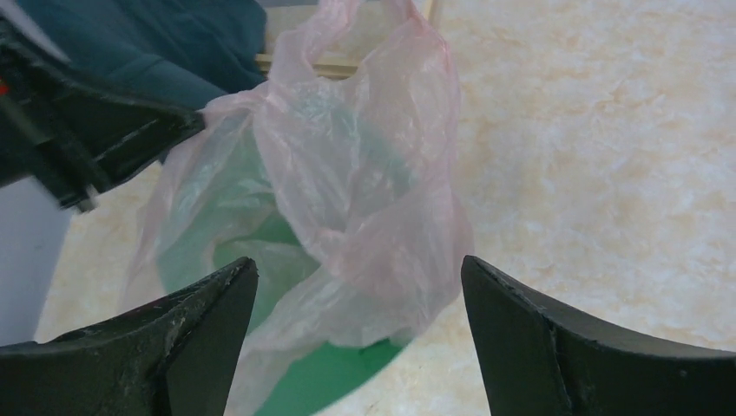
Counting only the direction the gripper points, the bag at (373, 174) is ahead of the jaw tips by 0.088 m.
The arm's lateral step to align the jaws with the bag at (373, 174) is 0.007 m to the right.
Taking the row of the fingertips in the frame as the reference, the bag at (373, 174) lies above it.
